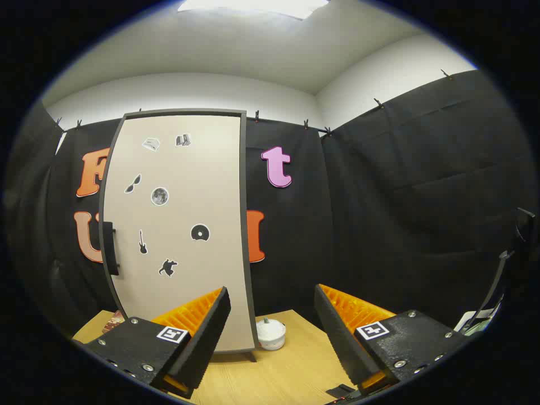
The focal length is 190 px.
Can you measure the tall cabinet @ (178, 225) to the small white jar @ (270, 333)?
About 534 millimetres apart.
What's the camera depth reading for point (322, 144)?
I'd estimate 1271 millimetres.
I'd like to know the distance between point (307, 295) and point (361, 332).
Around 1168 millimetres, point to point.
